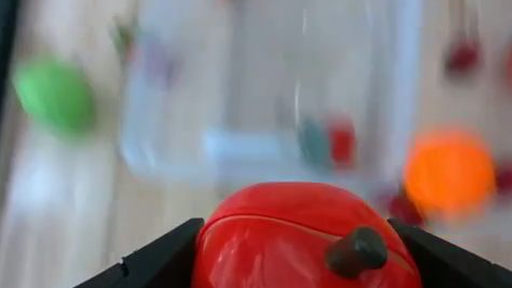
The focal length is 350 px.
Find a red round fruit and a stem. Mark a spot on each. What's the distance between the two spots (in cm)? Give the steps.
Red round fruit: at (308, 273), depth ≈ 7.1 cm
Stem: at (356, 252), depth ≈ 6.3 cm
Gap across the image ≈ 1.0 cm
Depth gap = 7.1 - 6.3 = 0.8 cm
Straight-line distance = √(gap across the image² + depth gap²) = √(1.0² + 0.8²) = 1.3 cm
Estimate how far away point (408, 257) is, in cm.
7.9
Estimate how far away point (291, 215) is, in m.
0.079
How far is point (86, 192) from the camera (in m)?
0.304
